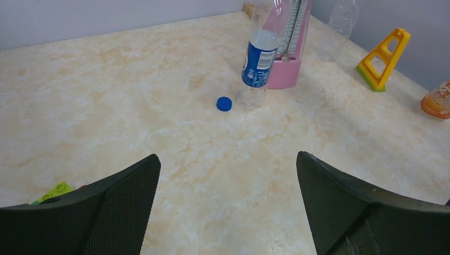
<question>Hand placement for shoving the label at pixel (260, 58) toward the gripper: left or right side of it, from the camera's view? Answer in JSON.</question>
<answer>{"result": "right"}</answer>
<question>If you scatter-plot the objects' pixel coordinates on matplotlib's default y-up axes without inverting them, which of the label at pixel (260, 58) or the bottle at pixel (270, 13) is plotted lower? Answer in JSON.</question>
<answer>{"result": "the bottle"}</answer>
